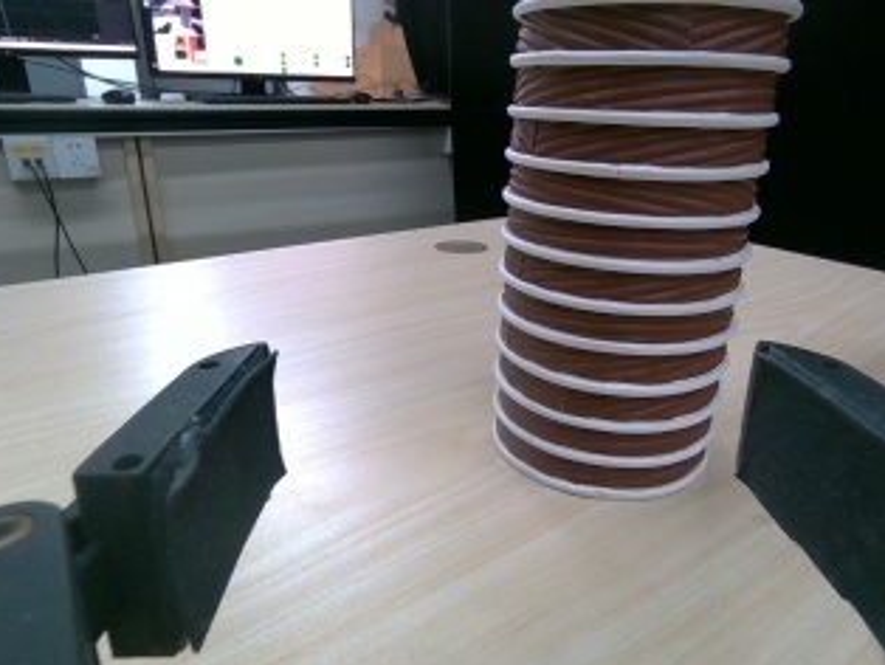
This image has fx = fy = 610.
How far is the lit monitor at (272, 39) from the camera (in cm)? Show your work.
Real size ~ 55.0 cm
Edges: (153, 39), (353, 39)
Size in pixels = 353 - 153 = 200 px
Distance = focal length * real size / size in pixels = 610 * 55.0 / 200 = 167.8 cm
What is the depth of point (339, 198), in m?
1.70
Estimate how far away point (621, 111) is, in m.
0.17
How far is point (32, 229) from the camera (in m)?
1.31
